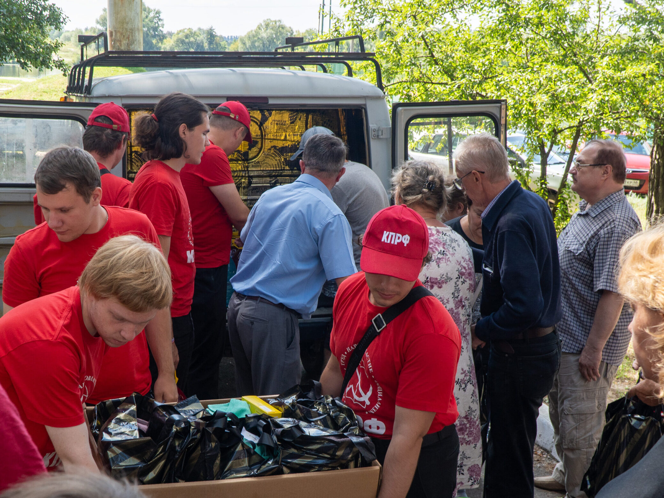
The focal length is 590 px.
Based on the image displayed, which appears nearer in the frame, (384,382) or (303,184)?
(384,382)

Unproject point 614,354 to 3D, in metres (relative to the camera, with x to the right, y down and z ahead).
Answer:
(1.52, 0.56, 3.15)

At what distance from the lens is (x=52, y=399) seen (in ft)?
5.28

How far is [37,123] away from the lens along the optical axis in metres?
3.89

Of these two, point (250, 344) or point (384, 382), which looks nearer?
point (384, 382)

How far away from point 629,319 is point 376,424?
73.9 inches

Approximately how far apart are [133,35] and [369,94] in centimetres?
890

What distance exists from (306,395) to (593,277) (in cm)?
178

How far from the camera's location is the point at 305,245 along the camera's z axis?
3013mm

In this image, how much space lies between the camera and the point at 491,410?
2.92 meters

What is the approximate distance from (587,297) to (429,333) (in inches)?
64.2

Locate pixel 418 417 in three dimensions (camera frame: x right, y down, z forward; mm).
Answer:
(276, 538, 1878)

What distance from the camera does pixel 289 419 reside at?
1.98 meters

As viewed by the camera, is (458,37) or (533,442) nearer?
(533,442)

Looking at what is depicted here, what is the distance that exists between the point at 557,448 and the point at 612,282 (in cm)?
109

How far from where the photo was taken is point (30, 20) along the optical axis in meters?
13.0

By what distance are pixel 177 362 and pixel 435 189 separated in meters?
1.58

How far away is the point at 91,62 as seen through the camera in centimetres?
433

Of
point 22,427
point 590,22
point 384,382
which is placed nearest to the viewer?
point 22,427

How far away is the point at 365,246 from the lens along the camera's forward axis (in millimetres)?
2019

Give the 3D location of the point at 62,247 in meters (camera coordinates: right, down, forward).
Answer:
(-1.06, -0.01, 2.34)

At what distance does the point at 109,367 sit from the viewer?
2148 mm

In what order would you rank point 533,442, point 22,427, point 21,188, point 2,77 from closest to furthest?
point 22,427
point 533,442
point 21,188
point 2,77
